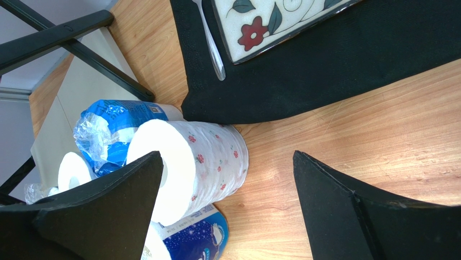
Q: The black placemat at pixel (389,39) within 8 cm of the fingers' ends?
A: No.
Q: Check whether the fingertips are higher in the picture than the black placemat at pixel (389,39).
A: No.
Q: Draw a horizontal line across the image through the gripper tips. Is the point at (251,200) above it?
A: No.
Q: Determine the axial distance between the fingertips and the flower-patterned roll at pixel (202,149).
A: About 5.5 cm.
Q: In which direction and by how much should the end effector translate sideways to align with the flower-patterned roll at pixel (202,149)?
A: Left by 2.5 cm.
